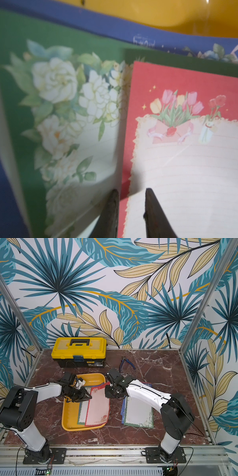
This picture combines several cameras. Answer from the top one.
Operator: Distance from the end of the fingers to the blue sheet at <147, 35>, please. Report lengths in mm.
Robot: 96mm
